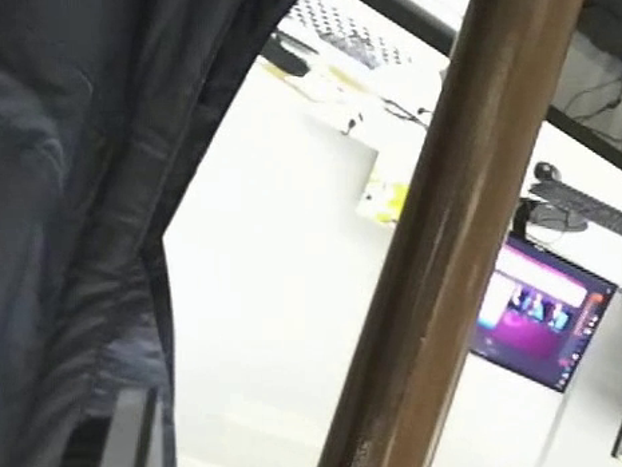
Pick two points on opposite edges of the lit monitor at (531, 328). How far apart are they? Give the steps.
Physical size ≈ 34.8 cm
Edge pixels: (513, 371), (561, 261)
Apparent size = √((561 - 513)² + (371 - 261)²) = 120 px
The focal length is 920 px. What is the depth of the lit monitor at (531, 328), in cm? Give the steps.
Distance from the camera = focal length × physical size / apparent size = 920 × 34.8 / 120 = 266.8 cm
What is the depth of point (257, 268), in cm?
260.7
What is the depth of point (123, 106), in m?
0.28
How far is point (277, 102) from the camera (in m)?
2.54
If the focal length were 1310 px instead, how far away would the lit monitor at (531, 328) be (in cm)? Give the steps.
Distance from the camera = focal length × physical size / apparent size = 1310 × 34.8 / 120 = 379.9 cm
